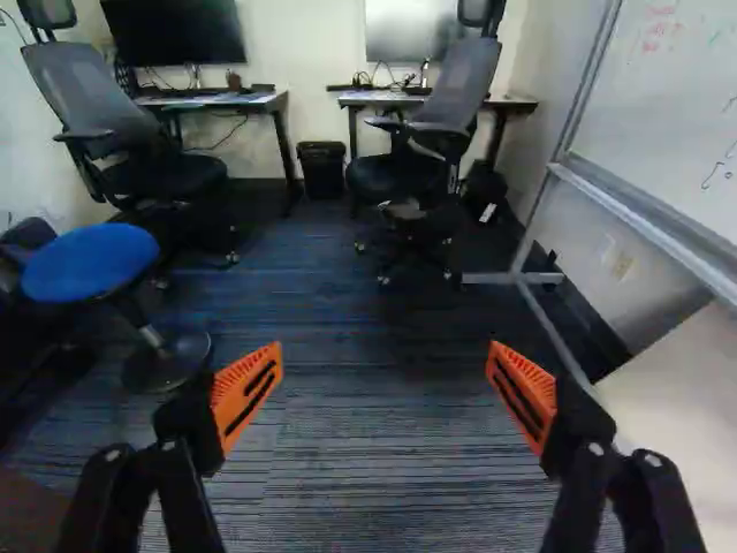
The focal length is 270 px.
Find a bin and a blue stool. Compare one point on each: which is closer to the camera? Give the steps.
Bin: pixel (323, 168), depth: about 220.8 cm
Blue stool: pixel (92, 263), depth: about 74.7 cm
Compare the depths: 74.7 < 220.8
Closer: blue stool
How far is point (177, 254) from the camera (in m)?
1.714
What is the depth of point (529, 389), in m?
0.131
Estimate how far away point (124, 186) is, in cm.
124.6
